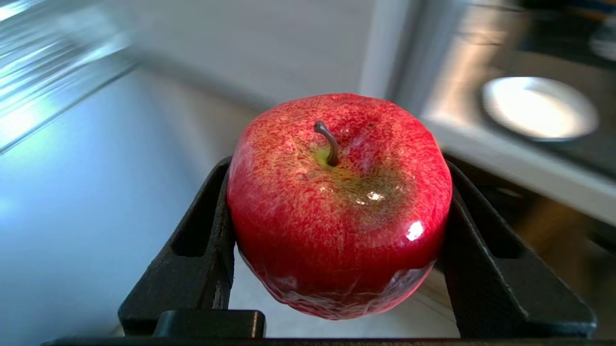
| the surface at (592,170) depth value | 0.340 m |
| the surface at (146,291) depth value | 0.066 m |
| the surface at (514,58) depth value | 0.441 m |
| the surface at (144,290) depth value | 0.066 m |
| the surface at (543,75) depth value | 0.423 m |
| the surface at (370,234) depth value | 0.076 m |
